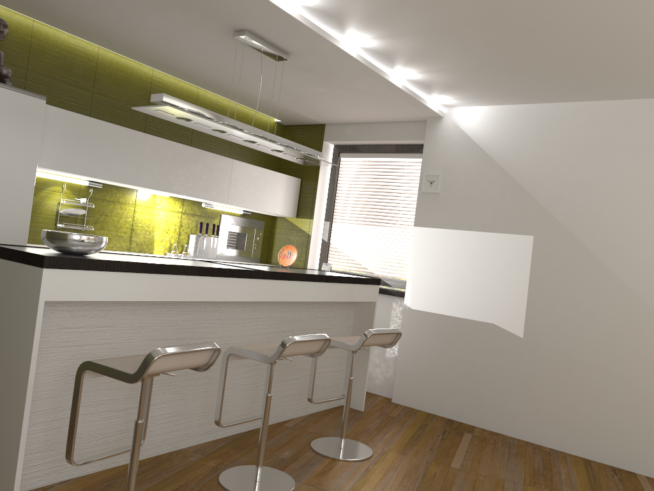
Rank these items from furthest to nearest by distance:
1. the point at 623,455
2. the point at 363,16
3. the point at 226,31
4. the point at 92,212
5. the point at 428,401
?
1. the point at 428,401
2. the point at 92,212
3. the point at 623,455
4. the point at 226,31
5. the point at 363,16

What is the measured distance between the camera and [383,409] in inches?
195

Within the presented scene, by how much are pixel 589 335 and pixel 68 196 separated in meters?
4.17

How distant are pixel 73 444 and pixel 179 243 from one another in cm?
314

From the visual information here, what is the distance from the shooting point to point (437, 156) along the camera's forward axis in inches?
205

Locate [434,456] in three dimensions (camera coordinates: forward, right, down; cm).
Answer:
(390, 74, 145)

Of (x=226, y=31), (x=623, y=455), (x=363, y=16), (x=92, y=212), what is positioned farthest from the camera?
(x=92, y=212)

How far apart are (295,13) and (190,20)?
0.74 meters

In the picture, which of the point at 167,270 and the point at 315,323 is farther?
the point at 315,323

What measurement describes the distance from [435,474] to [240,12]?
3095mm

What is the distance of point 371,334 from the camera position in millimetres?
3528

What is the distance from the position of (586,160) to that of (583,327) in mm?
1312

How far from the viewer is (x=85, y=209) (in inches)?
178

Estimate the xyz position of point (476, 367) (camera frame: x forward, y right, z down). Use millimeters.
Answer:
(4834, 1273, 1038)

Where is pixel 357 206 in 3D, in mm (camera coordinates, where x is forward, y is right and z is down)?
(6016, 322, -410)

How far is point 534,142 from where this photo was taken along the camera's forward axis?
471 cm

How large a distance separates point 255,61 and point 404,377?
303 cm

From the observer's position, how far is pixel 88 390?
2.90 meters

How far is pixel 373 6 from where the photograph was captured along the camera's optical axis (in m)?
3.30

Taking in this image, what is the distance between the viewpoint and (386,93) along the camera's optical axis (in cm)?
469

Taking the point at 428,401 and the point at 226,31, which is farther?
the point at 428,401

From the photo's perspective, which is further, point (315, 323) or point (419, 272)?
point (419, 272)

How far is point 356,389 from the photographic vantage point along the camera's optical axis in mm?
4862
